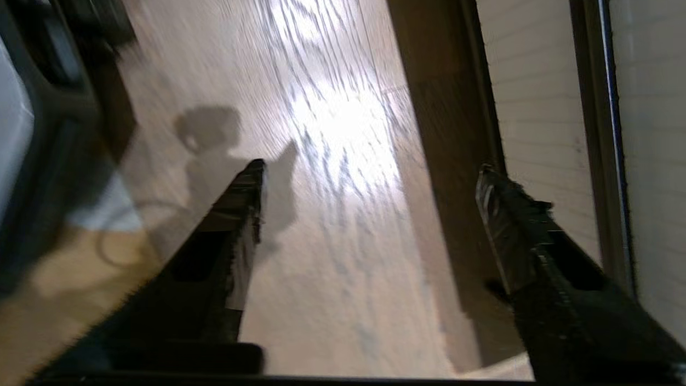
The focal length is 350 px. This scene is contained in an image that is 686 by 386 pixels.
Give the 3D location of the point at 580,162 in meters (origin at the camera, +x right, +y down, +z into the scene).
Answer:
(0.200, -0.026, 0.294)

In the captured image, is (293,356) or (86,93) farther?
(293,356)

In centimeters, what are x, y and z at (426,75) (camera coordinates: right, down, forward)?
(11.6, -16.3, 49.2)

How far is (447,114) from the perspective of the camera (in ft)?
1.66

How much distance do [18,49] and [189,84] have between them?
241 mm

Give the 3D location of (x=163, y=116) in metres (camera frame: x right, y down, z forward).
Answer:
(-0.228, -0.097, 0.444)

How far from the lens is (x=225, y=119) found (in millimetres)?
458

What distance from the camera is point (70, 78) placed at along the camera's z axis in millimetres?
258

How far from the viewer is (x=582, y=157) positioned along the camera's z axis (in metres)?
0.29

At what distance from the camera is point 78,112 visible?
25.0 cm

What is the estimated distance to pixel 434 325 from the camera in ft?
1.87

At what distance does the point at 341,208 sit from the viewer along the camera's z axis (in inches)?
19.93

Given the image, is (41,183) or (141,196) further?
(141,196)

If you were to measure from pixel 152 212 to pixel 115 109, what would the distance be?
135mm

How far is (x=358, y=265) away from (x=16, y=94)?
42.1 centimetres

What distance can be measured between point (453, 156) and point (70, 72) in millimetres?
451

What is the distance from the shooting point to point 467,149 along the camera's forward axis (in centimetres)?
52.1

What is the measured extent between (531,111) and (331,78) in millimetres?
249

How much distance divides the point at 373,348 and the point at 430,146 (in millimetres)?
328

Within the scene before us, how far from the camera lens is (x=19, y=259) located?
0.26 metres

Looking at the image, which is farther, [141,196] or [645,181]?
[141,196]
